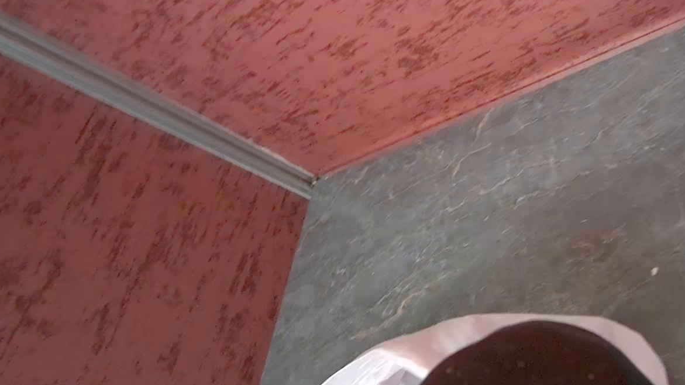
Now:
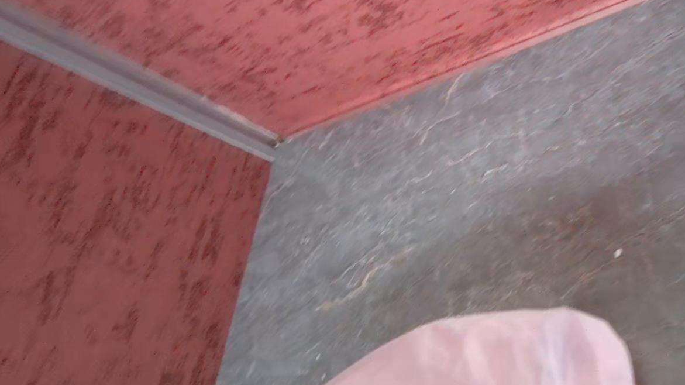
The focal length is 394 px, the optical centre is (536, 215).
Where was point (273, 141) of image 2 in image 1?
[310, 179]
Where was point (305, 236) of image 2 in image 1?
[341, 267]
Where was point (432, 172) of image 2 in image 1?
[465, 201]
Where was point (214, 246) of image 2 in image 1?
[253, 279]
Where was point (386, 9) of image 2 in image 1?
[423, 51]
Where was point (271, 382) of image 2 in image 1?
out of view
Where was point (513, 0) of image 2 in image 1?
[542, 38]
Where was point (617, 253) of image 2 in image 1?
[653, 271]
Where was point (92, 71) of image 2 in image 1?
[154, 118]
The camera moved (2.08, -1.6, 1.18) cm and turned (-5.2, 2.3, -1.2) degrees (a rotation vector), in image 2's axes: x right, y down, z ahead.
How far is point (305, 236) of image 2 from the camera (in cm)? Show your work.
In image 1: (341, 267)
Lens distortion: small
Without the rotation = (341, 267) rotated by (5.2, -2.3, 1.2) degrees = (322, 227)
Parallax in x = 322 - 305 = 17 px
Pixels from centre = 322 - 536 = -214 px
Depth = (focal length * move right - pixels from centre * move ahead) / parallax = (394 * 2.08 - (-214) * 1.18) / 17 = (819.52 - (-252.52)) / 17 = 1072.04 / 17 = 63.1 cm
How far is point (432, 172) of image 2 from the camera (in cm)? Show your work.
In image 1: (465, 201)
Lens distortion: small
Without the rotation = (465, 201) rotated by (5.2, -2.3, 1.2) degrees = (449, 163)
Parallax in x = 449 - 432 = 17 px
Pixels from centre = 449 - 536 = -87 px
Depth = (focal length * move right - pixels from centre * move ahead) / parallax = (394 * 2.08 - (-87) * 1.18) / 17 = (819.52 - (-102.66)) / 17 = 922.18 / 17 = 54.2 cm
